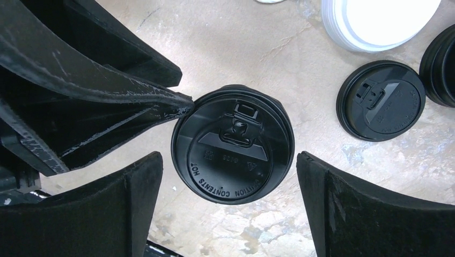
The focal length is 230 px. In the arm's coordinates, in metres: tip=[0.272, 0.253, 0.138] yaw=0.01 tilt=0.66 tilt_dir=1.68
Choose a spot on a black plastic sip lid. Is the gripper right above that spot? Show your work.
Black plastic sip lid: pixel (233, 149)
Where the gripper would land: (230, 149)
Offset right in the image ≈ 0.002 m
Offset up in the image ≈ 0.000 m
Image right, in the arm's axes = (cos(yaw), sin(yaw)) = (cos(0.01), sin(0.01)) = (1.000, 0.010)
Image up, in the arm's axes = (-sin(yaw), cos(yaw)) = (-0.010, 1.000)
Move = offset right × image right + offset up × image up = 0.002 × (1.000, 0.010) + 0.000 × (-0.010, 1.000) = (0.002, 0.000) m
Goal = tip + move = (0.272, 0.253) + (0.002, 0.000) = (0.274, 0.253) m
Length of the move = √(0.002² + 0.000²) = 0.002 m
Lined up (within 0.02 m)? 0.002 < 0.02, so yes
